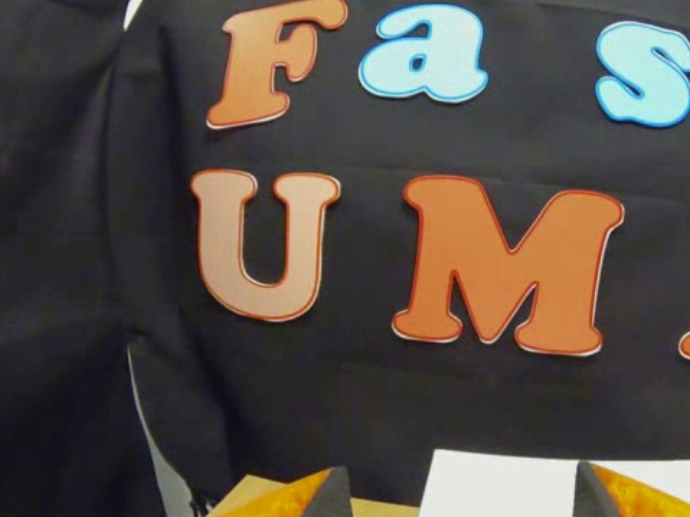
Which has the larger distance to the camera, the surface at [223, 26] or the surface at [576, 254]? surface at [223, 26]
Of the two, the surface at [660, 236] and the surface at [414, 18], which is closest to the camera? surface at [660, 236]
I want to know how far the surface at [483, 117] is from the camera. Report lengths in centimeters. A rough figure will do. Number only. 72
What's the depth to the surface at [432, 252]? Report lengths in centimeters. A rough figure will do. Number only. 73
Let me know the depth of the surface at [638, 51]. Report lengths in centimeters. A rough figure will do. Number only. 62
